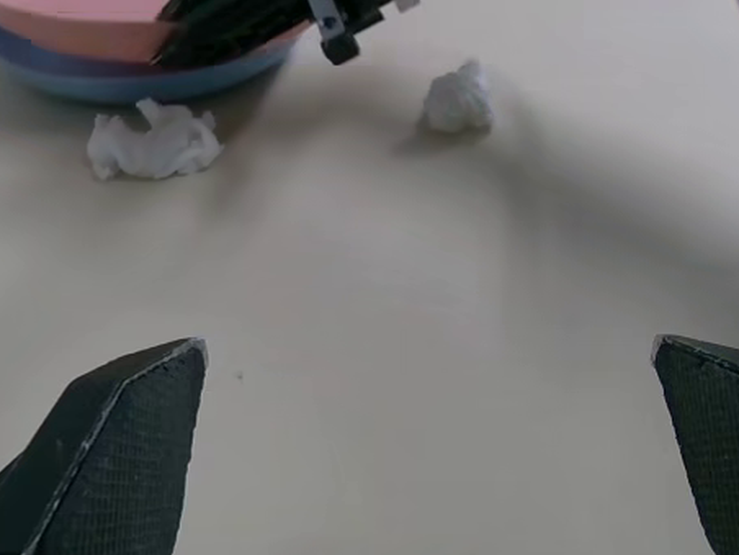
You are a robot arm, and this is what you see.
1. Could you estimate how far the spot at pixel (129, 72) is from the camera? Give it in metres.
0.316 metres
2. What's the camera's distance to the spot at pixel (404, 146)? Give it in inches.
12.7 inches
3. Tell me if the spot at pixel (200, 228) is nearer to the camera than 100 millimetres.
no
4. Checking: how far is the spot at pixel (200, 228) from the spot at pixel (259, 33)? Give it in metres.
0.098 metres
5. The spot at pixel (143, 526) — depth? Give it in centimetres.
7.3 centimetres
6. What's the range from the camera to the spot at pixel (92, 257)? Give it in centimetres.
26.0 centimetres
